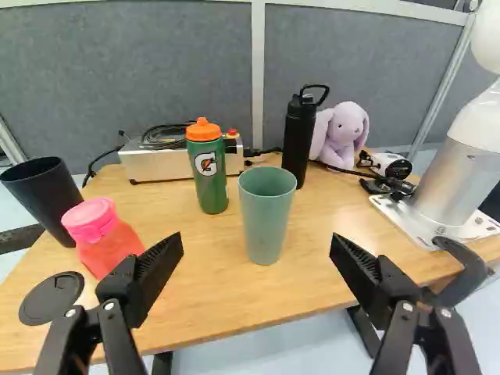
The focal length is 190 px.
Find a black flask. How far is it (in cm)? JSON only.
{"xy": [301, 115], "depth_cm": 42.3}
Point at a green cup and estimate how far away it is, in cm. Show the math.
Location: (266, 187)
Opposite edges: (267, 166), (267, 264)
Size in pixels = 264 - 166 = 98 px
Actual size ~ 17.6 cm
Distance from the camera = focal length * actual size / size in pixels = 190 * 17.6 / 98 = 34.1 cm
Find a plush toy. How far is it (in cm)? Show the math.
Location: (342, 125)
Opposite edges: (334, 166), (346, 102)
Size in pixels = sqrt((346 - 334)**2 + (166 - 102)**2) = 65 px
Actual size ~ 19.5 cm
Distance from the camera = focal length * actual size / size in pixels = 190 * 19.5 / 65 = 57.0 cm
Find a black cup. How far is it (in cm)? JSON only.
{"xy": [48, 183], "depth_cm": 29.0}
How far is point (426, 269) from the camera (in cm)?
34.1
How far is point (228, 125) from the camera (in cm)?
72.2
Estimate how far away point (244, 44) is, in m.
0.589
